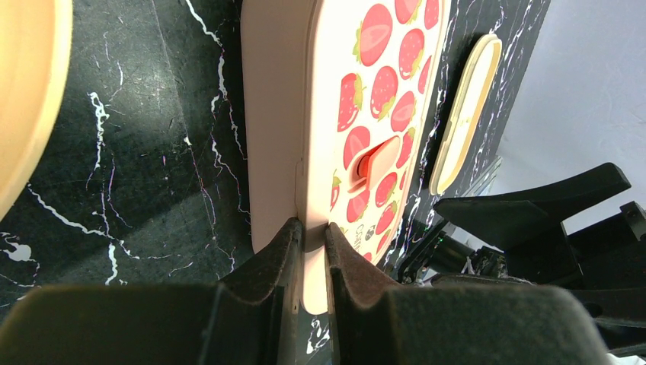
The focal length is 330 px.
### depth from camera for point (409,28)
13.6cm

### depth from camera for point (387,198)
19.3cm

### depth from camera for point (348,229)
16.8cm

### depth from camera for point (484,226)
26.4cm

